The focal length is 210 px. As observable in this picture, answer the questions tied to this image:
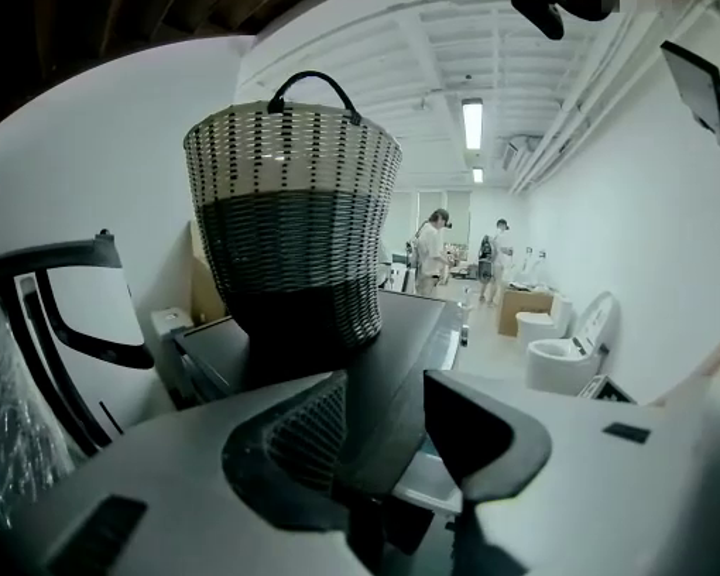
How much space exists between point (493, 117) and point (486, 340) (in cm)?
278.9

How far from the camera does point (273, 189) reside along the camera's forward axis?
27.7 centimetres

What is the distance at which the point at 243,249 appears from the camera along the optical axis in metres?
0.307

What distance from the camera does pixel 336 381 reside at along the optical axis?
0.094 m

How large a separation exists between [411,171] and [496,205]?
2.064 metres

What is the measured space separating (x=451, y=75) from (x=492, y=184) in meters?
3.359

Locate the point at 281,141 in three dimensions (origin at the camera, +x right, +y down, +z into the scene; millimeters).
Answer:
(-117, -204, 258)

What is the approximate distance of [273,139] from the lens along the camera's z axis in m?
0.254

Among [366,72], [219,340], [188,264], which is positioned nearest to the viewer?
[219,340]

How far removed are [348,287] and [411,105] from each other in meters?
2.579

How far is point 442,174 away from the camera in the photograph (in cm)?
402.7

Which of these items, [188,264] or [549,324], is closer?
[188,264]

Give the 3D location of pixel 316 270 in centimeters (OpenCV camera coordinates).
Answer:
(-6.8, -2.7, 33.5)

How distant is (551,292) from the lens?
7.195 feet

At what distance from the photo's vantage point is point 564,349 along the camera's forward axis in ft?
4.678

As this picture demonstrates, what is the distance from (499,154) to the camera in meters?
2.763

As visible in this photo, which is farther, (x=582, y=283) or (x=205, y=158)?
(x=582, y=283)
